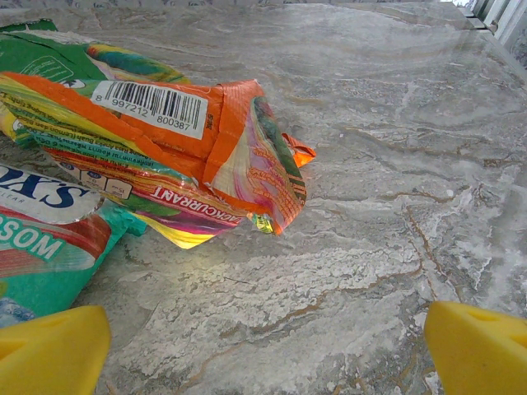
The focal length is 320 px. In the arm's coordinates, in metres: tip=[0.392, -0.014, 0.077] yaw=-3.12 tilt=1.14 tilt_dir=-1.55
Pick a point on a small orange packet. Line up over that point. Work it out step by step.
Small orange packet: pixel (189, 140)
Where the gripper would land: (269, 367)
Offset right in the picture ≈ -0.026 m
Offset up in the picture ≈ 0.053 m
Picture right, in the arm's axes = (cos(yaw), sin(yaw)) = (cos(-3.12), sin(-3.12)) = (-1.000, -0.022)
Picture up, in the arm's axes = (-sin(yaw), cos(yaw)) = (0.022, -1.000)
Move = offset right · picture right + offset up · picture up = -0.026 · (-1.000, -0.022) + 0.053 · (0.022, -1.000) = (0.027, -0.052) m
Target = tip + move = (0.392, -0.014) + (0.027, -0.052) = (0.419, -0.066) m
Length of the move = √(0.027² + (-0.052)²) = 0.059 m
Already lined up (within 0.02 m)? 0.059 ≥ 0.02, so no
